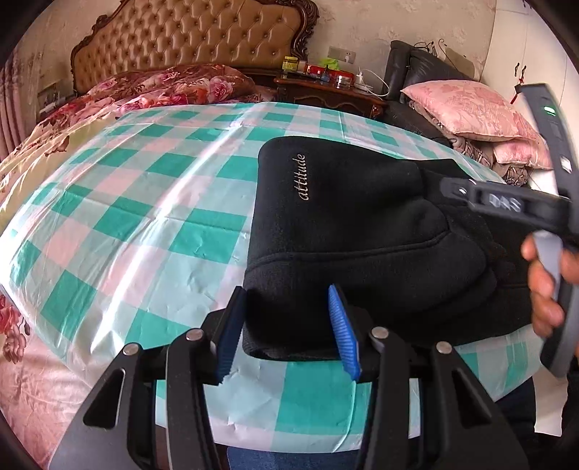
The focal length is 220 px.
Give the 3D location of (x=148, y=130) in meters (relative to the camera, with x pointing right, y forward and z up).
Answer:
(-0.279, 0.346, 0.218)

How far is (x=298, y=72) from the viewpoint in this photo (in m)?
0.976

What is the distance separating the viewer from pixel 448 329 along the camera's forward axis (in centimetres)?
12.4

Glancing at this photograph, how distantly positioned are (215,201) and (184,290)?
0.101 metres

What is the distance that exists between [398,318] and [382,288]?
23mm

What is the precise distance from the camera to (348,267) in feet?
0.426

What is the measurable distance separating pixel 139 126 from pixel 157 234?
1.160 ft

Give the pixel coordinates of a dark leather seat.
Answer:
[427,68]

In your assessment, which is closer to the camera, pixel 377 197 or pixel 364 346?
pixel 364 346

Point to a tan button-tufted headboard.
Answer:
(195,36)

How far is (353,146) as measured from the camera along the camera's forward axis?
0.740 ft

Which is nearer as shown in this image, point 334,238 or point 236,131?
point 334,238

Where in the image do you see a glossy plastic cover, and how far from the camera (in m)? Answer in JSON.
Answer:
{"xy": [152, 202], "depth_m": 0.212}

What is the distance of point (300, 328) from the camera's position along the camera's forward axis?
0.376 feet

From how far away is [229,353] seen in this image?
7.9 centimetres

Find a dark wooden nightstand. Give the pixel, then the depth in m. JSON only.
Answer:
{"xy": [329, 94], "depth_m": 0.909}

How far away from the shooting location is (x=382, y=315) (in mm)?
122

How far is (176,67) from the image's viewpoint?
925mm

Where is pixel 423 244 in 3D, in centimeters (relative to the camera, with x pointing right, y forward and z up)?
(10.2, 14.7, -0.4)

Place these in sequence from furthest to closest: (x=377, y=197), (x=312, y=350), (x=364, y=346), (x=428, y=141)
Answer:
(x=428, y=141)
(x=377, y=197)
(x=312, y=350)
(x=364, y=346)

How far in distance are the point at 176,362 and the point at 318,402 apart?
0.096m
